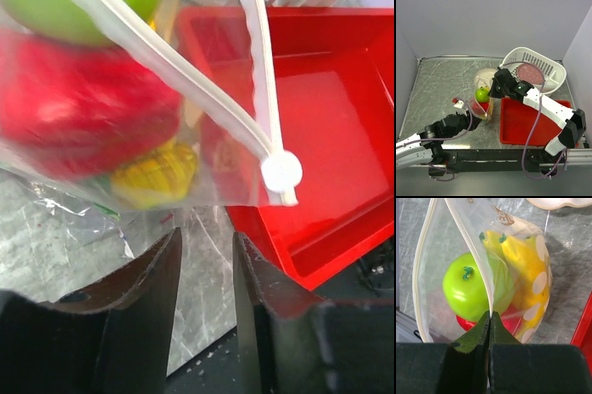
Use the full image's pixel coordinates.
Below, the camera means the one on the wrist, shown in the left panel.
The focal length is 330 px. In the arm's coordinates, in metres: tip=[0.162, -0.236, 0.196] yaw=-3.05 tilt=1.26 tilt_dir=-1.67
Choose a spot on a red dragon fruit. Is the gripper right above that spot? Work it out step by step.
Red dragon fruit: at (69, 102)
Where the gripper would land: (115, 273)
Gap right in the image ≈ -0.065 m
Gap up in the image ≈ 0.057 m
Image right, in the arm's axes = (cos(yaw), sin(yaw)) = (cos(-3.05), sin(-3.05)) = (-0.996, -0.091)
Image up, in the arm's axes = (-sin(yaw), cos(yaw)) = (0.091, -0.996)
Move = gap right * image right + gap up * image up = -0.065 * (-0.996, -0.091) + 0.057 * (0.091, -0.996) = (0.070, -0.051) m
New position = tip + move = (0.162, -0.236) + (0.070, -0.051) = (0.232, -0.287) m
Distance to move = sqrt(0.070^2 + (-0.051)^2) = 0.087 m
Lined up (within 0.02 m)? 0.087 >= 0.02, so no
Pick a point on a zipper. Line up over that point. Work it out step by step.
Zipper: at (203, 96)
Where the gripper would land: (115, 273)
Gap right in the image ≈ -0.021 m (measured parallel to the ground, though from here the point appears right of the landing spot)
Gap up in the image ≈ 0.045 m
Image right, in the arm's axes = (cos(yaw), sin(yaw)) = (cos(-3.05), sin(-3.05)) = (-0.996, -0.091)
Image up, in the arm's axes = (-sin(yaw), cos(yaw)) = (0.091, -0.996)
Move = gap right * image right + gap up * image up = -0.021 * (-0.996, -0.091) + 0.045 * (0.091, -0.996) = (0.025, -0.043) m
New position = tip + move = (0.162, -0.236) + (0.025, -0.043) = (0.187, -0.279) m
Distance to move = sqrt(0.025^2 + (-0.043)^2) = 0.050 m
Lined up to begin with (within 0.02 m)? 0.050 >= 0.02, so no
